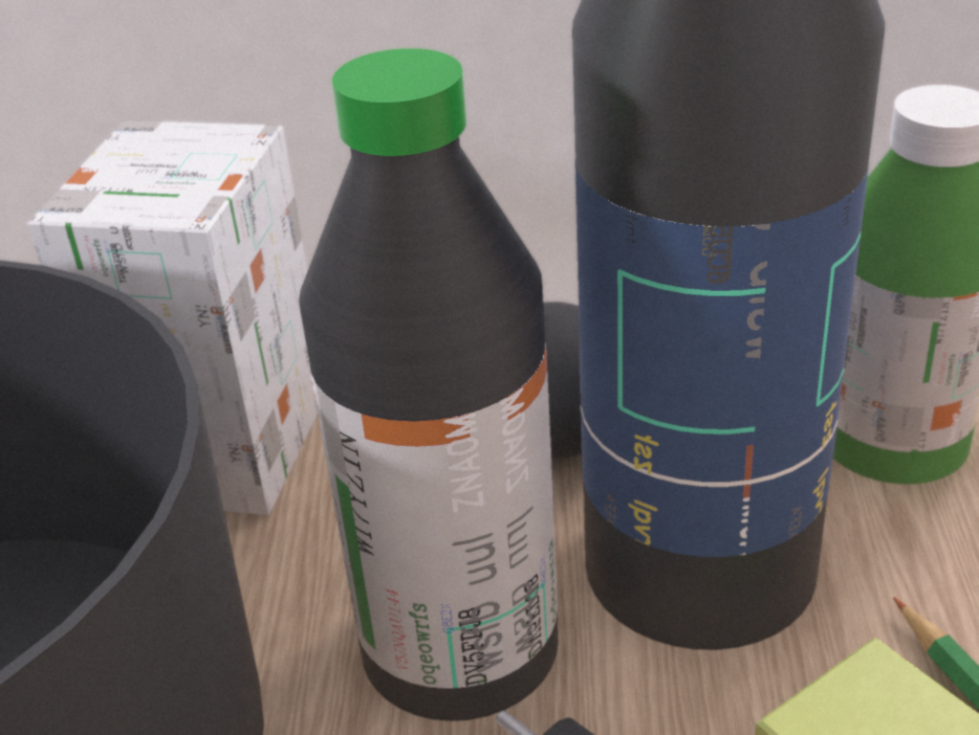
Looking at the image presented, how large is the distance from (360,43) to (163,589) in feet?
1.40

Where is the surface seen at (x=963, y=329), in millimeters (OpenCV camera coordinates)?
(152, -12, 417)

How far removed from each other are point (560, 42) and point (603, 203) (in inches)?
14.04

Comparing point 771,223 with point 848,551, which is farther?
point 848,551

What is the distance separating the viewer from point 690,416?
34.7cm

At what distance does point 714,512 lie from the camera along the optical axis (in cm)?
36.6

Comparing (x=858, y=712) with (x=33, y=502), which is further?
(x=33, y=502)

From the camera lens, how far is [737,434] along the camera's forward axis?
34.9 centimetres

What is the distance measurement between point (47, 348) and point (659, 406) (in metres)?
0.19

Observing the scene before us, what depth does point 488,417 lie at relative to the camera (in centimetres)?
32.2

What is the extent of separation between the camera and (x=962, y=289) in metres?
0.41

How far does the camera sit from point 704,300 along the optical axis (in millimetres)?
325

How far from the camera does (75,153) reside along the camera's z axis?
70.7 cm

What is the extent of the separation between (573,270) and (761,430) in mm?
400

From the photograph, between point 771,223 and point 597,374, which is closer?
point 771,223

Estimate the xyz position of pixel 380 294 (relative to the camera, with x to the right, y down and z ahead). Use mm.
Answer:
(-26, -17, 304)

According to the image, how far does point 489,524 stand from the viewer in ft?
1.12

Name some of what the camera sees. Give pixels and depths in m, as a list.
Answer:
- bottle (916,298): 0.410 m
